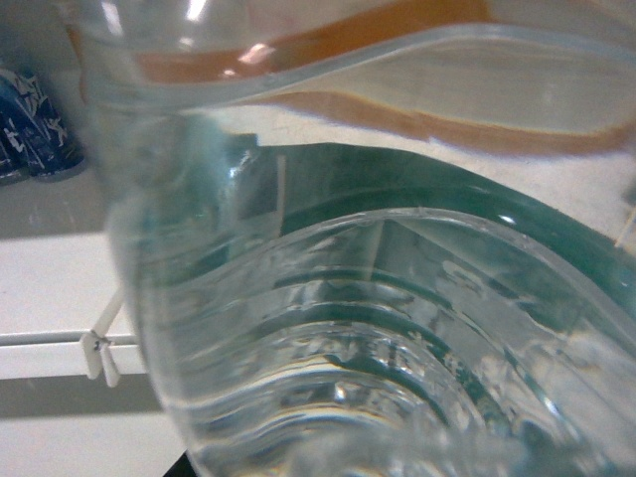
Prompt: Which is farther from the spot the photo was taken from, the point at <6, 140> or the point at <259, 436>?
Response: The point at <6, 140>

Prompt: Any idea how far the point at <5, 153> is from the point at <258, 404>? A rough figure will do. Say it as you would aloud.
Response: Five hundred ninety-six millimetres

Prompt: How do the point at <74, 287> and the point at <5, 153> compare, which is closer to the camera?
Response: The point at <74, 287>

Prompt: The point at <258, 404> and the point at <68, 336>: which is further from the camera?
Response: The point at <68, 336>

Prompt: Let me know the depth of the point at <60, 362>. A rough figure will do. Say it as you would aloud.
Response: Two hundred ninety-two millimetres

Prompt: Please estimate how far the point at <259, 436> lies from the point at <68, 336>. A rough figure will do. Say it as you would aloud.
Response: Two hundred eighty-nine millimetres

